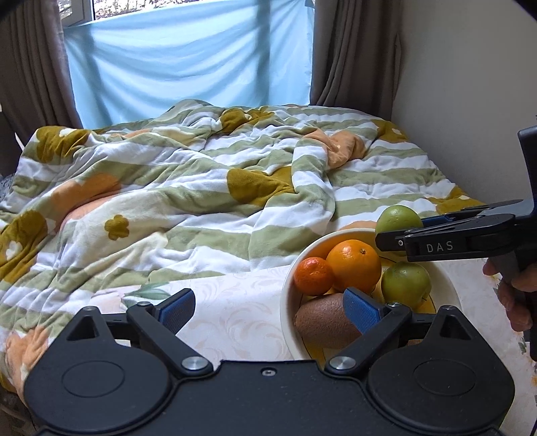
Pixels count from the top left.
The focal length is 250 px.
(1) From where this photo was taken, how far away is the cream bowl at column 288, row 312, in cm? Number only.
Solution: 21.1
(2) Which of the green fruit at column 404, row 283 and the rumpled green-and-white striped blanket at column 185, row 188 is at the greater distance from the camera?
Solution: rumpled green-and-white striped blanket
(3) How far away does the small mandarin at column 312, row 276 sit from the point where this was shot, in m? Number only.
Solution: 0.220
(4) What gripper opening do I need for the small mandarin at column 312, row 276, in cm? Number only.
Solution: 3.6
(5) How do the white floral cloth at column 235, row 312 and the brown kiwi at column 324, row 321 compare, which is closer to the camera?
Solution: brown kiwi
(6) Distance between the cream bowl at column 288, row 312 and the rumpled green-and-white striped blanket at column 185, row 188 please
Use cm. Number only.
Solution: 48.6
